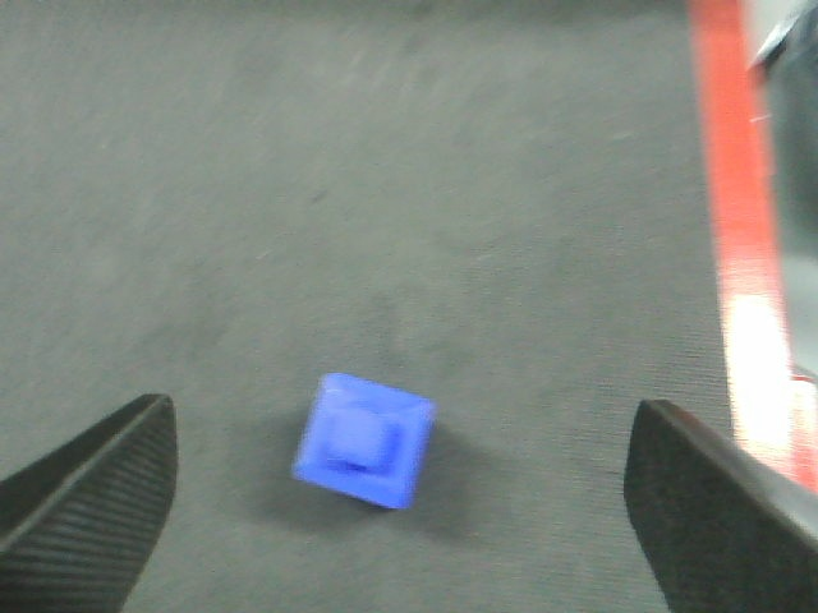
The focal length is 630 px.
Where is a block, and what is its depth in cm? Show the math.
Position in the image: (364, 439)
Opposite edges: (348, 495), (383, 385)
Size in pixels = sqrt((383 - 348)^2 + (495 - 385)^2) = 115 px
Actual size: about 4.6 cm
Distance = focal length * actual size / size in pixels = 630 * 4.6 / 115 = 25.2 cm
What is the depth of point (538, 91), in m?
0.40
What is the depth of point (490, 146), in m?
0.39
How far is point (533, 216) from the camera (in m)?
0.37
